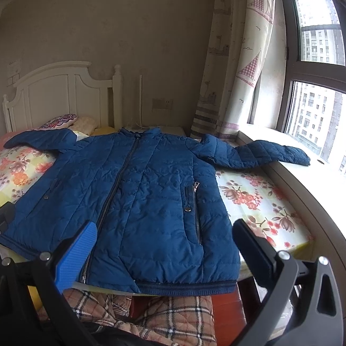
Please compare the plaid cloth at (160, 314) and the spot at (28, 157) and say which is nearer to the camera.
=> The plaid cloth at (160, 314) and the spot at (28, 157) differ in depth, and the closer of them is the plaid cloth at (160, 314).
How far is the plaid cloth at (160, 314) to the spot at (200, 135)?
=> A straight line from the plaid cloth at (160, 314) to the spot at (200, 135) would be 111.1 cm long.
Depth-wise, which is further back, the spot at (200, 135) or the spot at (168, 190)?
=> Comparing the spot at (200, 135) with the spot at (168, 190), the object at greater depth is the spot at (200, 135).
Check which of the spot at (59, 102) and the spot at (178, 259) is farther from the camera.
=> Out of the spot at (59, 102) and the spot at (178, 259), the one further from the camera is the spot at (59, 102).
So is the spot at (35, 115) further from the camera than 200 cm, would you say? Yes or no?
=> No
